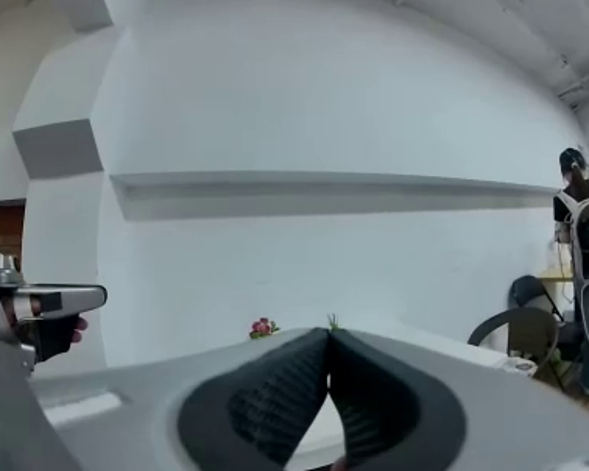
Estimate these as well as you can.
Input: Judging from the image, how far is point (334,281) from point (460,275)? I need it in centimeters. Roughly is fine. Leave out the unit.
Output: 83
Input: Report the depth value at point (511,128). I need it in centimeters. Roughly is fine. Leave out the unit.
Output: 133
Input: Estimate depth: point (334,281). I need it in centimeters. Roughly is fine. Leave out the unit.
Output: 109
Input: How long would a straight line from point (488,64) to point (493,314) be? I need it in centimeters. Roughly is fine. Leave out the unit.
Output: 225
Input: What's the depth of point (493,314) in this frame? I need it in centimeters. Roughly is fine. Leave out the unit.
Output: 125
